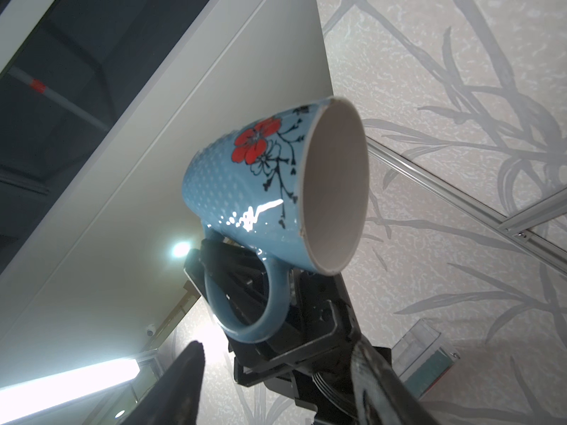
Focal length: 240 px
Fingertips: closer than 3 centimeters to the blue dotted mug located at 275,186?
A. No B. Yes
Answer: A. No
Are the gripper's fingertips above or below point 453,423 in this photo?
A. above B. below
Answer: A. above
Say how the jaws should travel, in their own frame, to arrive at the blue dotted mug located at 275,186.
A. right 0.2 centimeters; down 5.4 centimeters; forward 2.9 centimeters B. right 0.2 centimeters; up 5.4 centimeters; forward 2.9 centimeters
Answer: B. right 0.2 centimeters; up 5.4 centimeters; forward 2.9 centimeters
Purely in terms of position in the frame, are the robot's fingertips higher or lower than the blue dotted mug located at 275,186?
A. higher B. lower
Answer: B. lower
